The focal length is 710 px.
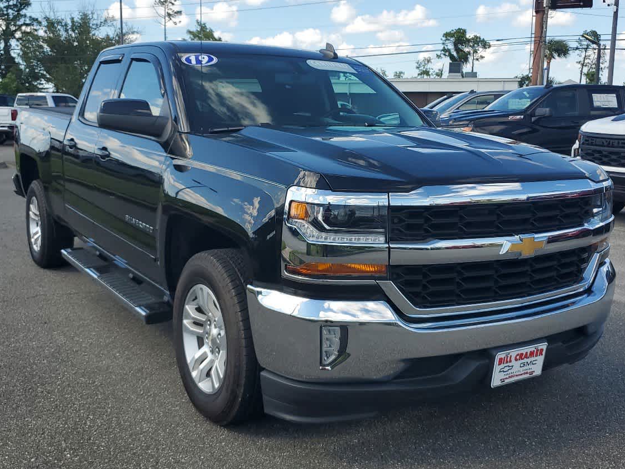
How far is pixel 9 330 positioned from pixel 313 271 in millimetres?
2975

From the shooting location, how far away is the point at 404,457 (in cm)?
322

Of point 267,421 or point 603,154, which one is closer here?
point 267,421

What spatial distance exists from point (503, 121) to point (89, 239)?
9801 millimetres

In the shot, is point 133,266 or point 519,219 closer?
point 519,219

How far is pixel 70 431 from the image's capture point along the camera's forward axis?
3.43m

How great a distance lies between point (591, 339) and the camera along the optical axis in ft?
11.4

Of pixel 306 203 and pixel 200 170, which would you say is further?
pixel 200 170

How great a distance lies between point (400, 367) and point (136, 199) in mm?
2079

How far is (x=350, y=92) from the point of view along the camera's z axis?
4.69 meters

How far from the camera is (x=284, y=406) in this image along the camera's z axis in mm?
2990

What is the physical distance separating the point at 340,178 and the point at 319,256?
326mm

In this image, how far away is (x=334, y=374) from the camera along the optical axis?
2.87 meters

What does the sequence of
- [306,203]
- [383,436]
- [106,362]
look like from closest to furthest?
[306,203] < [383,436] < [106,362]

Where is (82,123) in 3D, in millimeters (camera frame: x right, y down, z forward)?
(-1737, -836, 5389)

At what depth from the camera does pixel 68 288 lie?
19.7 feet

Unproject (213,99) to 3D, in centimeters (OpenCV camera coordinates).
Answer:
(-56, -77, 407)

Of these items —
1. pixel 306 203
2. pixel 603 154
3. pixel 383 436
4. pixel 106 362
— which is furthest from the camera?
pixel 603 154

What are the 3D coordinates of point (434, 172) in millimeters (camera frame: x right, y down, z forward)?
(512, -260, 2986)

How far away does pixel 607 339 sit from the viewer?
188 inches

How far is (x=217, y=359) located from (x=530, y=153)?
186cm

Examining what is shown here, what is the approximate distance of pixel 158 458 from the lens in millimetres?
3193

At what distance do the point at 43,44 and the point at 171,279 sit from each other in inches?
2381
